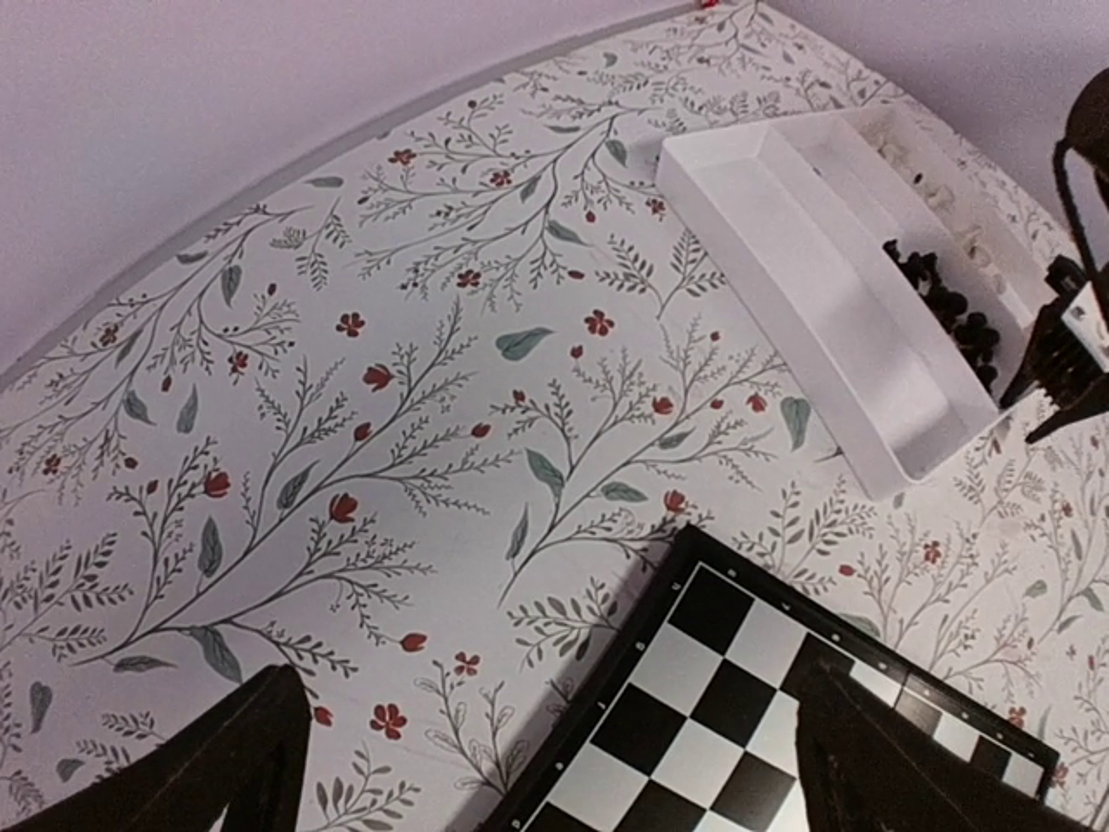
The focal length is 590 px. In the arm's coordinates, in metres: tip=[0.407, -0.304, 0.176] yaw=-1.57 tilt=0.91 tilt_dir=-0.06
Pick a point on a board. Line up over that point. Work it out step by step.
Board: pixel (671, 741)
Where the gripper would land: (525, 693)
Gap right in the picture: about 0.062 m
Gap up in the picture: about -0.024 m
Picture right, in the arm's axes = (cos(yaw), sin(yaw)) = (cos(-1.57), sin(-1.57)) = (0.001, -1.000)
Picture up, in the arm's axes = (-sin(yaw), cos(yaw)) = (1.000, 0.001)
Move = gap right * picture right + gap up * picture up = 0.062 * (0.001, -1.000) + (-0.024) * (1.000, 0.001) = (-0.024, -0.062) m
New position = tip + move = (0.407, -0.304) + (-0.024, -0.062) = (0.383, -0.366) m
Distance to move = sqrt((-0.024)^2 + (-0.062)^2) = 0.066 m
Already lined up (within 0.02 m)? 0.066 >= 0.02, so no
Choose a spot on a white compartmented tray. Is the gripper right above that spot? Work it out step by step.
White compartmented tray: pixel (794, 200)
Where the gripper would land: (525, 693)
Gap right in the picture: about 0.191 m
Gap up in the picture: about 0.317 m
Picture right, in the arm's axes = (cos(yaw), sin(yaw)) = (cos(-1.57), sin(-1.57)) = (0.001, -1.000)
Picture up, in the arm's axes = (-sin(yaw), cos(yaw)) = (1.000, 0.001)
Move = gap right * picture right + gap up * picture up = 0.191 * (0.001, -1.000) + 0.317 * (1.000, 0.001) = (0.317, -0.191) m
New position = tip + move = (0.407, -0.304) + (0.317, -0.191) = (0.724, -0.495) m
Distance to move = sqrt(0.317^2 + (-0.191)^2) = 0.370 m
Lined up (within 0.02 m)? 0.370 >= 0.02, so no
